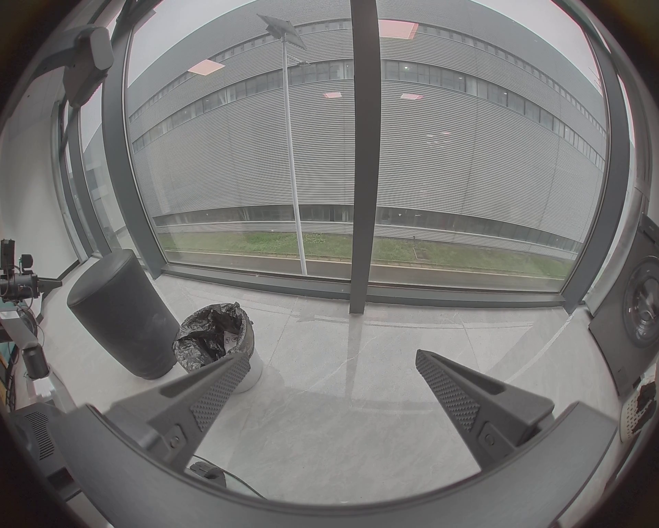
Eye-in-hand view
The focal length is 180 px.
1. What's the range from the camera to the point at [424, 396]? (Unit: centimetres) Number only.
45.7
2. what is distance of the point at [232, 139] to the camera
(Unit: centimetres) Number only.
59.3
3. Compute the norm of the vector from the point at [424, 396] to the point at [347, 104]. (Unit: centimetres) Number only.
100.0
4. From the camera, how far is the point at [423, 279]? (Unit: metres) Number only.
0.800
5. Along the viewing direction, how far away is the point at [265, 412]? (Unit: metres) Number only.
0.445
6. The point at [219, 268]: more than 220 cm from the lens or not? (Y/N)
N.
